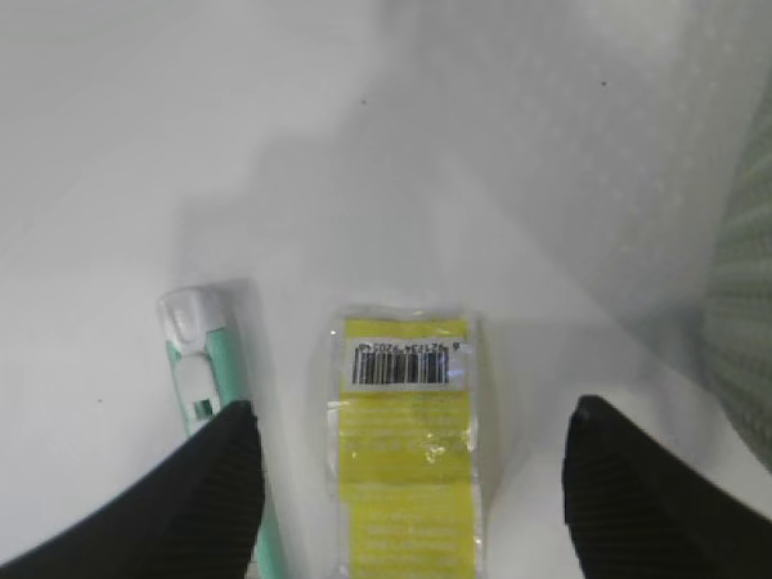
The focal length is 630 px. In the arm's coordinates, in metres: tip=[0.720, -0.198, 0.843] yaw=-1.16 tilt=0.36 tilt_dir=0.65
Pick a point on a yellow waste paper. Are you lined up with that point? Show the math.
Yellow waste paper: pixel (405, 477)
Where the gripper would land: (419, 372)
Gap right in the picture ≈ -0.003 m
Gap up in the picture ≈ -0.025 m
Picture right, in the arm's axes = (cos(yaw), sin(yaw)) = (cos(-1.16), sin(-1.16)) = (0.399, -0.917)
Picture up, in the arm's axes = (-sin(yaw), cos(yaw)) = (0.917, 0.399)
Move = gap right × picture right + gap up × picture up = -0.003 × (0.399, -0.917) + (-0.025) × (0.917, 0.399) = (-0.024, -0.007) m
Goal = tip + move = (0.720, -0.198) + (-0.024, -0.007) = (0.696, -0.205) m
Distance to move = √((-0.024)² + (-0.007)²) = 0.025 m
Lined up (within 0.02 m)? 0.025 ≥ 0.02, so no
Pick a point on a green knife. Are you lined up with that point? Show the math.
Green knife: pixel (207, 373)
Where the gripper would land: (419, 372)
Gap right in the picture ≈ -0.054 m
Gap up in the picture ≈ 0.001 m
Picture right, in the arm's axes = (cos(yaw), sin(yaw)) = (cos(-1.16), sin(-1.16)) = (0.399, -0.917)
Picture up, in the arm's axes = (-sin(yaw), cos(yaw)) = (0.917, 0.399)
Move = gap right × picture right + gap up × picture up = -0.054 × (0.399, -0.917) + 0.001 × (0.917, 0.399) = (-0.021, 0.050) m
Goal = tip + move = (0.720, -0.198) + (-0.021, 0.050) = (0.699, -0.148) m
Distance to move = √((-0.021)² + 0.050²) = 0.054 m
Lined up (within 0.02 m)? 0.054 ≥ 0.02, so no
